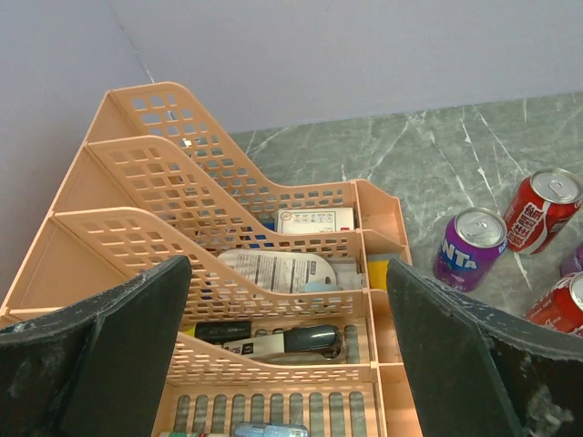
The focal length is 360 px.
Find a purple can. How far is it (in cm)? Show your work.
Location: (469, 248)
Opposite edges: (445, 233), (494, 263)
Apparent size = √((494 − 445)² + (263 − 233)²) = 57 px
True size ≈ 6.1 cm
Depth = focal length × true size ÷ apparent size = 360 × 6.1 ÷ 57 = 38.5 cm
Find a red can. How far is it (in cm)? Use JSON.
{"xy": [542, 209], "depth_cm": 40.8}
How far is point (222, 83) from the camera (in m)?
0.636
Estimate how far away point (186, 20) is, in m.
0.542
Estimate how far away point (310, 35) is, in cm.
56.2
